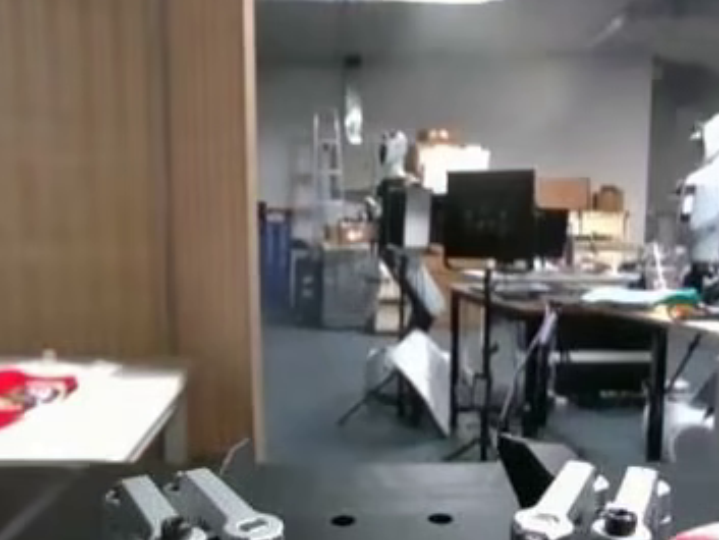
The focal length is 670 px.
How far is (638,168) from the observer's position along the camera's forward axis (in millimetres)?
7762

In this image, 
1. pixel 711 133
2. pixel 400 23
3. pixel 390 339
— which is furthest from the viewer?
pixel 400 23

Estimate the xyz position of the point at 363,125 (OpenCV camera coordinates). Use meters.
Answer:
(0.043, -1.689, 7.929)

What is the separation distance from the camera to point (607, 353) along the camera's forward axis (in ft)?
13.425

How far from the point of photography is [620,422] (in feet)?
11.717

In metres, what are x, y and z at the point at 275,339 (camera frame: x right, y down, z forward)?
(-0.750, 0.621, 5.978)

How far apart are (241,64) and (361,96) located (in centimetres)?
708.3

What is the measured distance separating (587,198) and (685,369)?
12.807ft

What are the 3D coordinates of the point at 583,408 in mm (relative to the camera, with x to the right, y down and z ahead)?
(1289, 798, 3838)

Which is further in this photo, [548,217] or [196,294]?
[548,217]

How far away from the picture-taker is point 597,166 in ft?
25.567

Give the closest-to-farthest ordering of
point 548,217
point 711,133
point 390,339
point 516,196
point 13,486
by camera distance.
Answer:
point 13,486 → point 516,196 → point 711,133 → point 548,217 → point 390,339

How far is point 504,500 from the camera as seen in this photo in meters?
0.607

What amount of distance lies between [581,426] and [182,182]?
9.071ft

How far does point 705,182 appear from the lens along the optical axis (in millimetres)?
2812

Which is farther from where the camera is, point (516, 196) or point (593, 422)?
point (593, 422)

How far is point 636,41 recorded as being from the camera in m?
7.505

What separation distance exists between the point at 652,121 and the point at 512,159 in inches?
62.20

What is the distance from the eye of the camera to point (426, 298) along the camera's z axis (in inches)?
157.72

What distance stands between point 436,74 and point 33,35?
22.664 feet

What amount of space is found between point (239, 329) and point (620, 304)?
132.6cm

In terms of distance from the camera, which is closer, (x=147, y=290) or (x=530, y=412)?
(x=147, y=290)

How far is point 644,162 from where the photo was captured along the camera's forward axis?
771.7 centimetres
